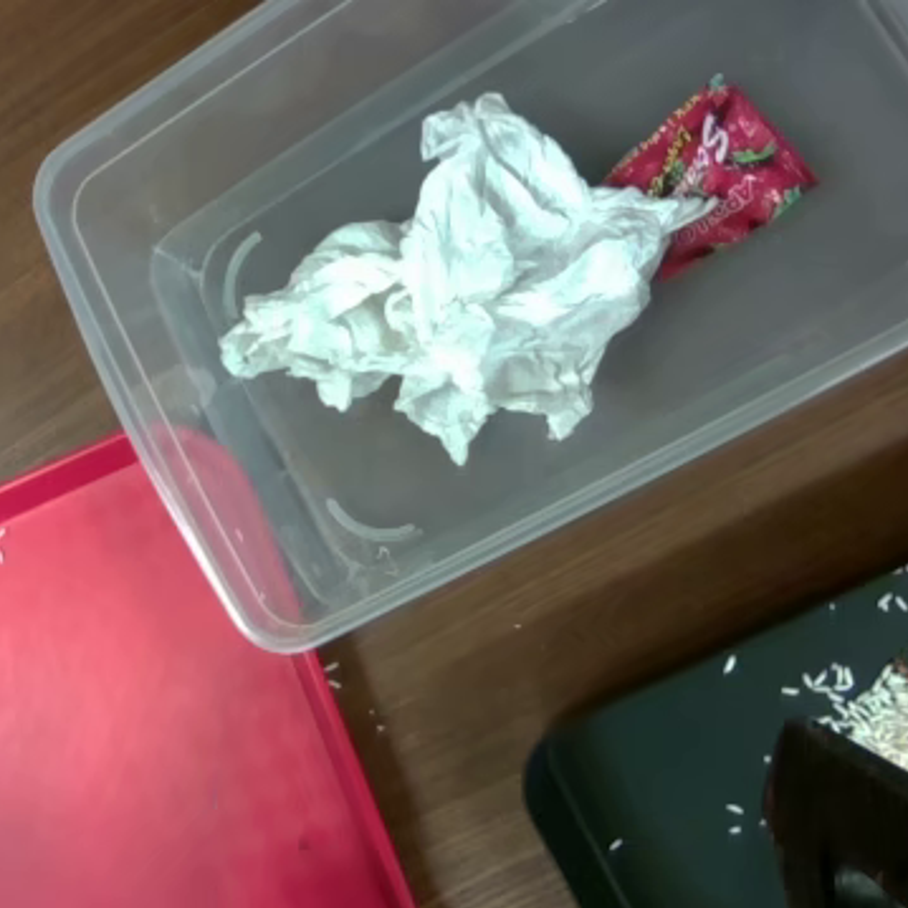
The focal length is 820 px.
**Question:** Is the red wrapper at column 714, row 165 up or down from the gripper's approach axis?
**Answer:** up

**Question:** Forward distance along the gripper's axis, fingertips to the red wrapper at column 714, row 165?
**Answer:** 25.3 cm

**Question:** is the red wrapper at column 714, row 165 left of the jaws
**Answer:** no

